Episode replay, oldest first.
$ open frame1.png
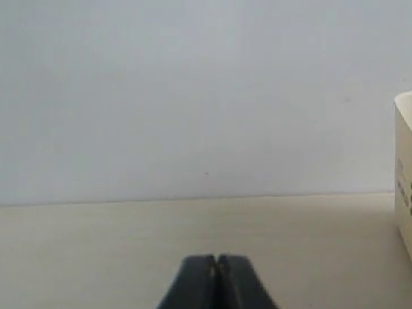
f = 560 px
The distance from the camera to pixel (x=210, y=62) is 60 cm.
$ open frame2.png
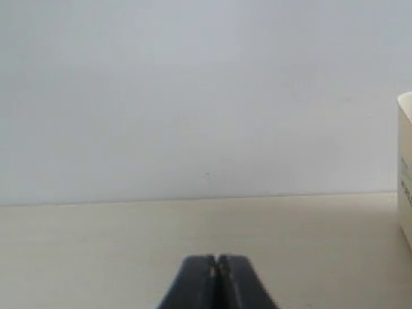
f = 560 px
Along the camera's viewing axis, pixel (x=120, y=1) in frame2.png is 62 cm out.
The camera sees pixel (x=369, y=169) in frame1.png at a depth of 65 cm.
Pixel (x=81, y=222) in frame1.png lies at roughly 64 cm from the camera.
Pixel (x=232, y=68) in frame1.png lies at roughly 60 cm from the camera.
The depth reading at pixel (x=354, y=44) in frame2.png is 63 cm.
